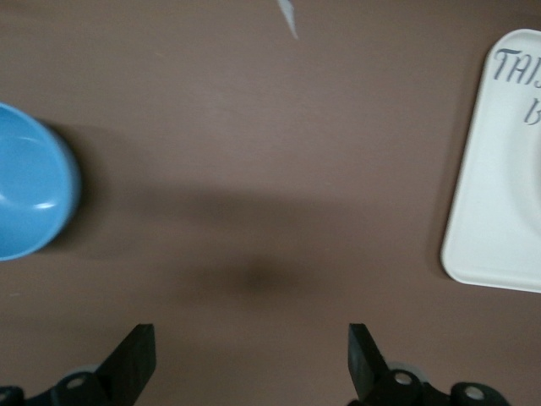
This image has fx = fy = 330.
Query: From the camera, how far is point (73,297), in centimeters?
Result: 34.0 cm
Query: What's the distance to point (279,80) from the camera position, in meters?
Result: 0.321 m
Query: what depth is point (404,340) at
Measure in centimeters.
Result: 37.3 cm
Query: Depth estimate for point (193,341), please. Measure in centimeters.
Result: 35.6 cm
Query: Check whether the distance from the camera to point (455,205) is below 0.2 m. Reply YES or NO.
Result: NO
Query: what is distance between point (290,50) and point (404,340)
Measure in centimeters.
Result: 33.8 cm
